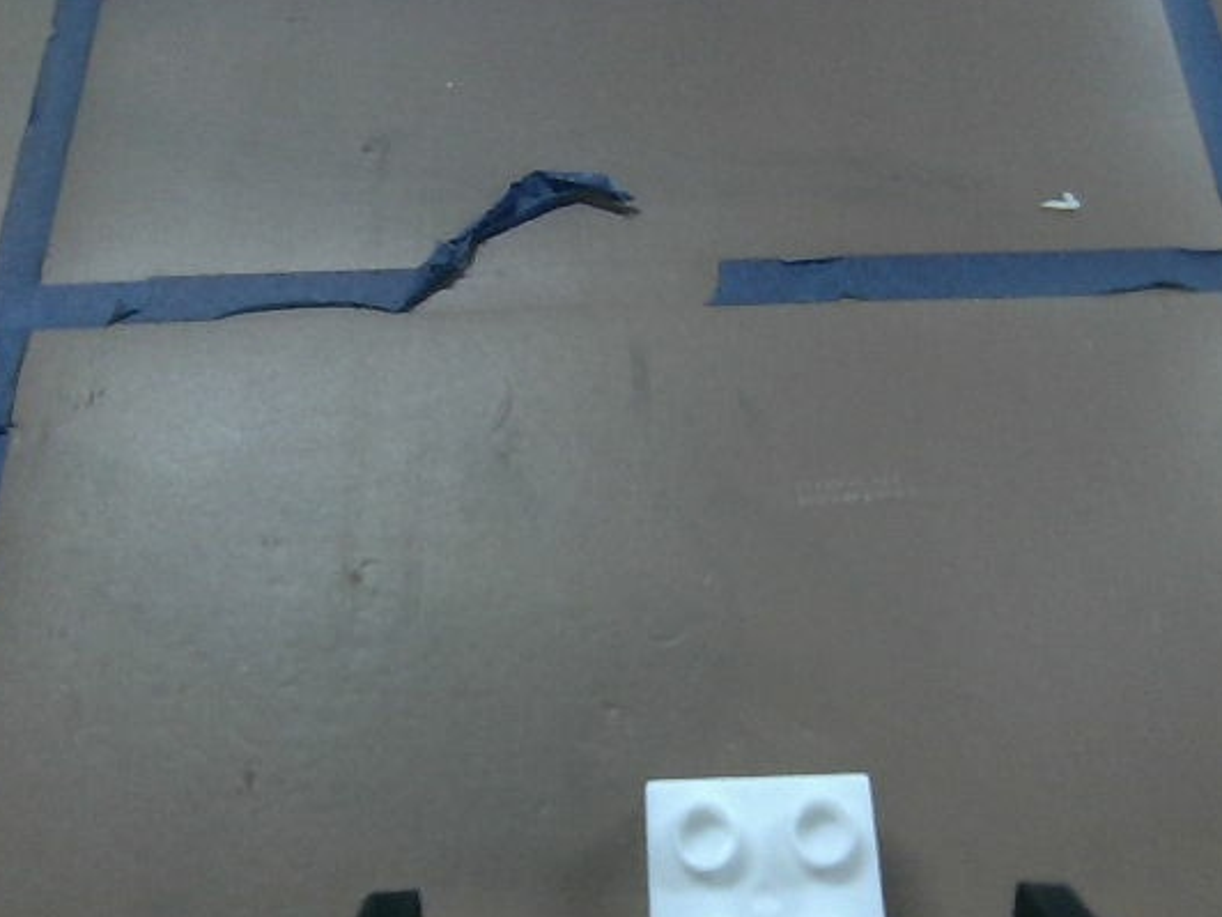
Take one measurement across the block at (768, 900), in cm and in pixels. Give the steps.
Actual size ≈ 3.2 cm
Opposite edges: (651, 905), (881, 896)
Apparent size = √((881 − 651)² + (905 − 896)²) = 230 px
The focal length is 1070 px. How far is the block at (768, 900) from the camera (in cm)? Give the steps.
Depth = focal length × actual size ÷ apparent size = 1070 × 3.2 ÷ 230 = 14.9 cm
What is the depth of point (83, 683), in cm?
17.9
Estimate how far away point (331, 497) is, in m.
0.191
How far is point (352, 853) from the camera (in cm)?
16.8
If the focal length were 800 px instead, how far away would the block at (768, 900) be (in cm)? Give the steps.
Depth = focal length × actual size ÷ apparent size = 800 × 3.2 ÷ 230 = 11.1 cm
